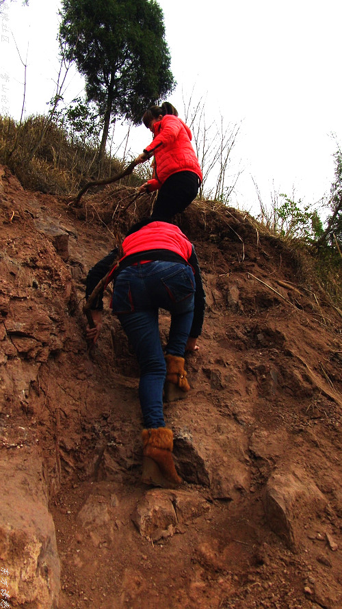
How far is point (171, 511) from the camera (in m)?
1.946
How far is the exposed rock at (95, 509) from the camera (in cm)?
195.1
